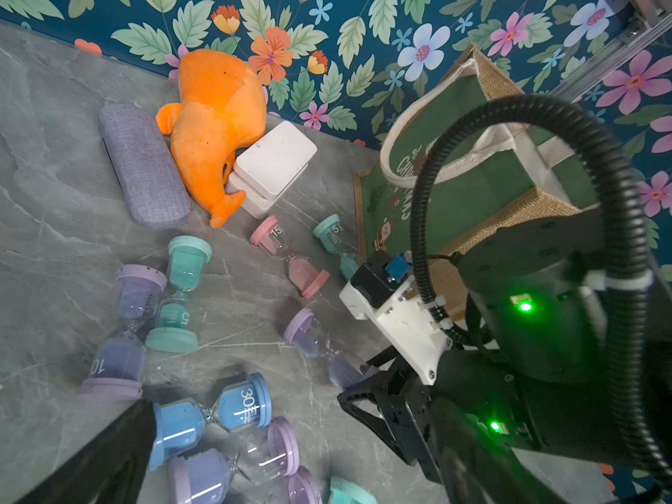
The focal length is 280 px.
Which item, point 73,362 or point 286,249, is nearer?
point 73,362

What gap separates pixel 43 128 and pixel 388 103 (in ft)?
1.774

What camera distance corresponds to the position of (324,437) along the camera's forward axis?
29.8 cm

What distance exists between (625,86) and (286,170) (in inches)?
26.31

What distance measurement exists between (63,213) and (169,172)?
0.107 m

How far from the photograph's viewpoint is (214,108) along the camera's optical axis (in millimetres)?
322

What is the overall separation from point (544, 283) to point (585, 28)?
65.9 centimetres

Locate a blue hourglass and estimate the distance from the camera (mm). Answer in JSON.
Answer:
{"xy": [213, 415], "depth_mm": 231}

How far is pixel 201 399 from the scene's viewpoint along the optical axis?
0.248m

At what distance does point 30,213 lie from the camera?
0.226 metres

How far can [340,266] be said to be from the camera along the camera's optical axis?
0.407 metres

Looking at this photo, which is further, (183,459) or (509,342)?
(183,459)

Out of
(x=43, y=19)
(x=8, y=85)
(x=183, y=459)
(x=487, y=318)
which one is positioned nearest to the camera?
(x=487, y=318)

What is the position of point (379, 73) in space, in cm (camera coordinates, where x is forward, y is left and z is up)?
(51.8, -7.2, 29.8)

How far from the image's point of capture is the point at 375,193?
1.621 feet

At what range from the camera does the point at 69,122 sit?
0.283 meters

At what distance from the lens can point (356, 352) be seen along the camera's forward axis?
37.2cm

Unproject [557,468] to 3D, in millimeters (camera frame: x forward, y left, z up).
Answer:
(495, -343, -319)
